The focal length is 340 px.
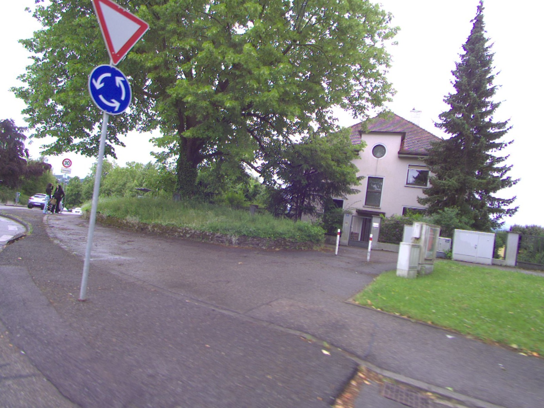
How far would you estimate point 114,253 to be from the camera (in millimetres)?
8436

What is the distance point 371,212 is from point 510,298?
17092mm

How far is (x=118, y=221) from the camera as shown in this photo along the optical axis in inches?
560

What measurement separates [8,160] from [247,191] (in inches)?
1685

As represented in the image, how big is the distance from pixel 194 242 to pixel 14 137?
52.0m

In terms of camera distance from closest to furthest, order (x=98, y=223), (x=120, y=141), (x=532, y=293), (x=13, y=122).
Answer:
(x=532, y=293) → (x=120, y=141) → (x=98, y=223) → (x=13, y=122)

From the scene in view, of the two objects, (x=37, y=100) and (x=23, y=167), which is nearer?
(x=37, y=100)

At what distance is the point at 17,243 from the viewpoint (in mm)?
8034

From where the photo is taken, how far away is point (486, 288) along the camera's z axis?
821 centimetres

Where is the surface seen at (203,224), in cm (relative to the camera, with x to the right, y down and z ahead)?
(-257, 76, 1241)

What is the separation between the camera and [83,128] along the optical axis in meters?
14.3

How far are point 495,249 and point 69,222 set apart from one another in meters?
21.0

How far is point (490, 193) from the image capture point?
723 inches

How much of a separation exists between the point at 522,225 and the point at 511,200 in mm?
16833

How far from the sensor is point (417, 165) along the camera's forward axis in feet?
80.9

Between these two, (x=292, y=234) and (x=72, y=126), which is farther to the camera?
(x=72, y=126)

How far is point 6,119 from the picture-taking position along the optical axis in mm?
46763

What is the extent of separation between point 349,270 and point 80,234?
29.3 feet

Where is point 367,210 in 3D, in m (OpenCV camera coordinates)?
(6.83, 0.50, 24.42)

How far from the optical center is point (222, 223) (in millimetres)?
12945

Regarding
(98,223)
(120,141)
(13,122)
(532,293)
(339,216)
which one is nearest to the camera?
(532,293)

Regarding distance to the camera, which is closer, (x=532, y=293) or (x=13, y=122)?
(x=532, y=293)

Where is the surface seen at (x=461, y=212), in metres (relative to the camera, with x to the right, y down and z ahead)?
(9.80, 0.43, 17.66)
